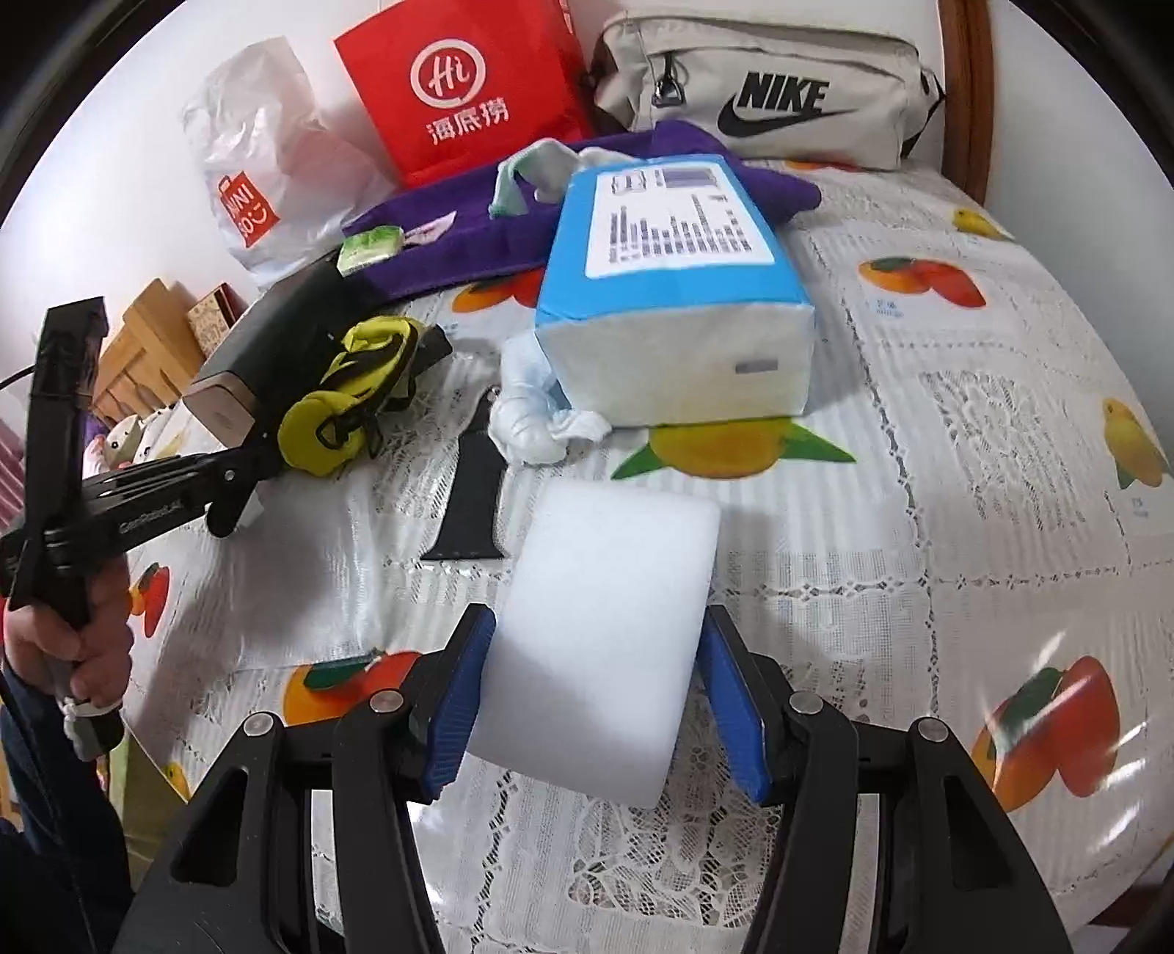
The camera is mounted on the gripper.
**Would you mind estimating how wide the white sponge block is? Report lengths in millimeters. A rough figure will do.**
around 49mm

**Tell me which of the blue tissue pack and the white sponge block sits nearer to the lens.**
the white sponge block

